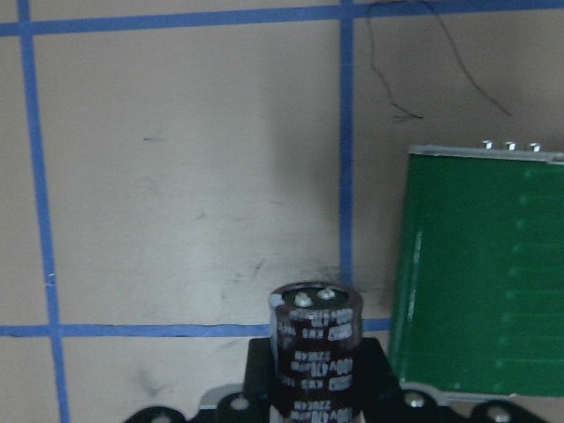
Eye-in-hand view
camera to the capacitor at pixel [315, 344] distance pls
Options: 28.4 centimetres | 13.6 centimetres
13.6 centimetres
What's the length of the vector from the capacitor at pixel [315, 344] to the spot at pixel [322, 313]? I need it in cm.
1.0 centimetres.
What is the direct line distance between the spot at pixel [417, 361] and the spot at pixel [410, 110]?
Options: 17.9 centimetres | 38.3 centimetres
17.9 centimetres
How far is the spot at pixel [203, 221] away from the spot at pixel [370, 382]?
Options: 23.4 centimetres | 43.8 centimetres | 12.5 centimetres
23.4 centimetres
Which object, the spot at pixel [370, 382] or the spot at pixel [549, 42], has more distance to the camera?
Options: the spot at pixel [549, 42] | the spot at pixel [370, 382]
the spot at pixel [549, 42]
